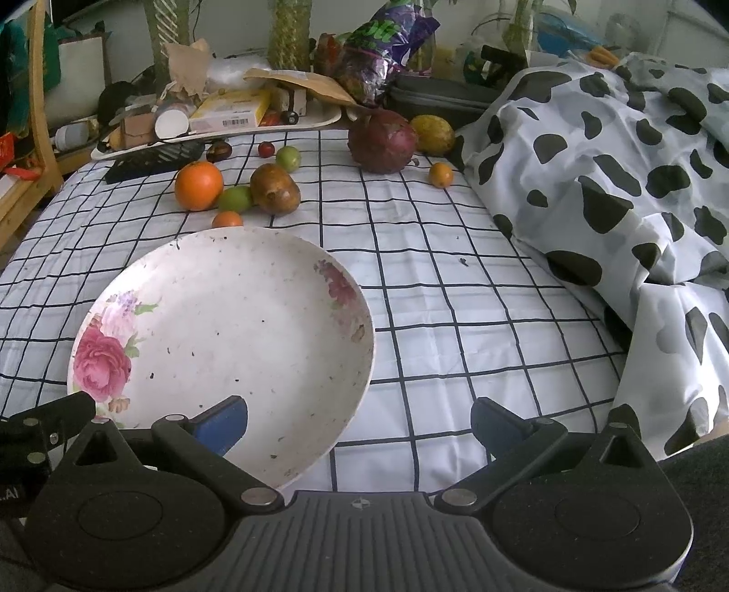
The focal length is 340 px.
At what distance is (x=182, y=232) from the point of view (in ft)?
0.945

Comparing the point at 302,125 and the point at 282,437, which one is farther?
the point at 302,125

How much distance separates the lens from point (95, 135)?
0.640 metres

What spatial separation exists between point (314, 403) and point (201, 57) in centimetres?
60.9

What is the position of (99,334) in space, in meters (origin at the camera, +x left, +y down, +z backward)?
(0.184, 0.013, -0.188)

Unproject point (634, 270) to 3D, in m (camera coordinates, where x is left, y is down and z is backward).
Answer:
(-0.221, -0.038, -0.209)

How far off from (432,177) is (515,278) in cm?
15.5

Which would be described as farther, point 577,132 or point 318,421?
point 577,132

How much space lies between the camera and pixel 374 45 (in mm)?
396

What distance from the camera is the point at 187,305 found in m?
0.229

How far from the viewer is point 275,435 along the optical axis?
6.97 inches

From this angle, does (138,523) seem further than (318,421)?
No

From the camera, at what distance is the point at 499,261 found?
0.292 metres

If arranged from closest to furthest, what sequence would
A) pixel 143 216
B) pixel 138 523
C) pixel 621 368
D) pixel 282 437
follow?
1. pixel 138 523
2. pixel 282 437
3. pixel 621 368
4. pixel 143 216

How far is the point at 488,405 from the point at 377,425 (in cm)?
9.1

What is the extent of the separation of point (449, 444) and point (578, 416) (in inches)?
4.10

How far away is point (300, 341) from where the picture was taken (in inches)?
8.62

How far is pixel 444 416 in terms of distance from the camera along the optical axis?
19.9cm

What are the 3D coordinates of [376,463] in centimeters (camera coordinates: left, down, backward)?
(-0.9, 8.2, -17.9)

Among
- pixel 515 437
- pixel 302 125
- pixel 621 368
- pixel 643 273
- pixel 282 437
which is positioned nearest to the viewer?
pixel 515 437

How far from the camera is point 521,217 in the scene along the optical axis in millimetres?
316

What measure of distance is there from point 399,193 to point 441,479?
279mm

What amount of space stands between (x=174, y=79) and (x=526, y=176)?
51.2 centimetres
